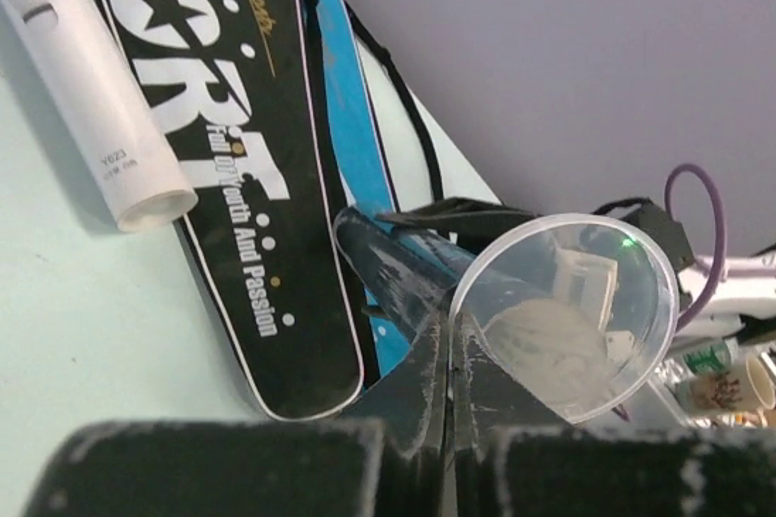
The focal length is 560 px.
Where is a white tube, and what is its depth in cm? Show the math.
Location: (58, 23)
Opposite edges: (47, 86), (117, 49)
Size in pixels = √((117 - 47)² + (86 - 49)²) = 79 px
True size ≈ 6.3 cm
Depth = focal length × true size / size in pixels = 560 × 6.3 / 79 = 44.7 cm
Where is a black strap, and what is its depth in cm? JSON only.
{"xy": [378, 51], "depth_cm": 80.8}
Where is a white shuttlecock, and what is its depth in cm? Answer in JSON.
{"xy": [36, 3], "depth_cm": 44.7}
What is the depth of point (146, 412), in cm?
42.7
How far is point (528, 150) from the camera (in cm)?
88.5
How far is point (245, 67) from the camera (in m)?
0.609
